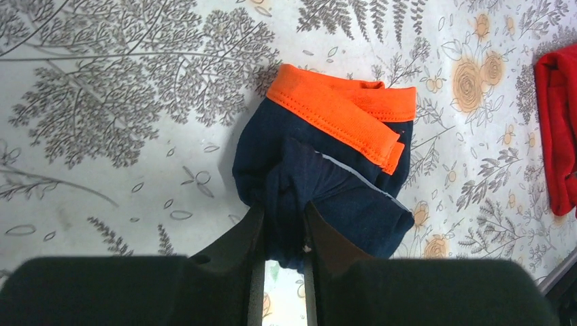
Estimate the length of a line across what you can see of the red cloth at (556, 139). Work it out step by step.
Actual size ≈ 17.1 cm
Edge pixels: (556, 51), (556, 214)
Apparent size = 214 − 51 = 163 px
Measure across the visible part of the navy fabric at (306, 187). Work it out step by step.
Actual size ≈ 8.4 cm
Edge pixels: (233, 176), (396, 202)
Apparent size = √((396 − 233)² + (202 − 176)²) = 165 px
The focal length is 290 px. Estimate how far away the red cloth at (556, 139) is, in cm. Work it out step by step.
Depth = focal length × actual size ÷ apparent size = 290 × 17.1 ÷ 163 = 30.4 cm
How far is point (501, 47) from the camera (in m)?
0.265
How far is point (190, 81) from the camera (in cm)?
14.1
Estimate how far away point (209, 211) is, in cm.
14.8
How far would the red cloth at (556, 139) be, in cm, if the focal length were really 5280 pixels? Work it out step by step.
Depth = focal length × actual size ÷ apparent size = 5280 × 17.1 ÷ 163 = 553.9 cm
